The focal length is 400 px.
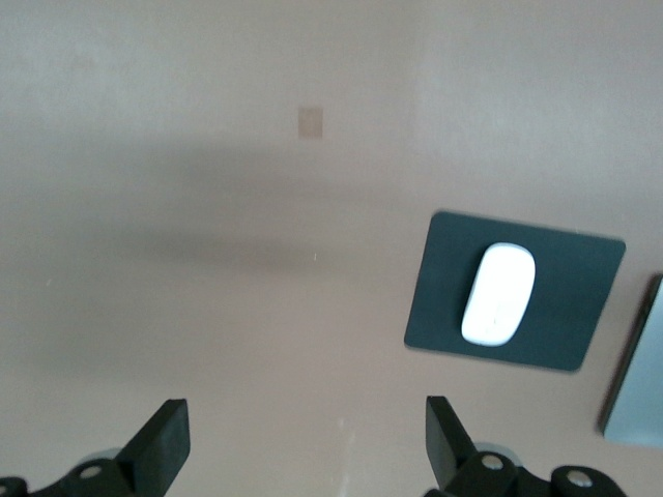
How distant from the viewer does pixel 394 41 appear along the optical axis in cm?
36.9

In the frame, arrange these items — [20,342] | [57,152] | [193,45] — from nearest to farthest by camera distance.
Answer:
[193,45], [57,152], [20,342]

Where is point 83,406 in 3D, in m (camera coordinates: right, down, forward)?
(-0.315, 0.192, 0.498)

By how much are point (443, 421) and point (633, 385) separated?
0.46 m

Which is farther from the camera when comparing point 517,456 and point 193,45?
point 517,456

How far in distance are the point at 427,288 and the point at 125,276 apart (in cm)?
33.4

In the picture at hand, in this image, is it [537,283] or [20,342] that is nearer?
[537,283]

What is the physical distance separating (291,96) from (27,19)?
0.838 ft

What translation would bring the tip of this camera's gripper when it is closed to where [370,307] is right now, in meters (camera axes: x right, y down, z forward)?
(0.050, -0.002, 0.281)

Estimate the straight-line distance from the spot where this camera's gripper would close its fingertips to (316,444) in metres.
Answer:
0.38

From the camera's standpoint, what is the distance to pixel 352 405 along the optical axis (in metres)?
0.48

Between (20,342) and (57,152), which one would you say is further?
(20,342)

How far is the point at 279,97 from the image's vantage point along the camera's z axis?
38.6 centimetres

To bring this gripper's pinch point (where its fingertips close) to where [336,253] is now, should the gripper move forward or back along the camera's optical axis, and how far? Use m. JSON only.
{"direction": "forward", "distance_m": 0.264}

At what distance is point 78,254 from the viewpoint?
44.0 centimetres

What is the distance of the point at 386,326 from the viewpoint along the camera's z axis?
451 millimetres

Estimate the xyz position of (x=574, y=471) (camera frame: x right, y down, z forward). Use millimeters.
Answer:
(58, 53, 96)

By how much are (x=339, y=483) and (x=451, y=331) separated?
0.25 metres

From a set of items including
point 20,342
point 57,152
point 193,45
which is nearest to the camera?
point 193,45

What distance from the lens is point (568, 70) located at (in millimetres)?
370

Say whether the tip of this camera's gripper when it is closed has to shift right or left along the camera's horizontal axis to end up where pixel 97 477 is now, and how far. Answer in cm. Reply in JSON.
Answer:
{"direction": "left", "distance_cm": 5.0}

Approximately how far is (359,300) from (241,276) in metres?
0.13

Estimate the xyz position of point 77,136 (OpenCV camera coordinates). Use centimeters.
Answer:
(-26.1, -11.8, 40.3)

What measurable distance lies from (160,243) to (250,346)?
15.2 cm

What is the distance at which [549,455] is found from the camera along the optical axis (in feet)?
1.62

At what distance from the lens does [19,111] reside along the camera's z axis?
1.307 feet

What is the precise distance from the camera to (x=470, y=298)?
0.42 meters
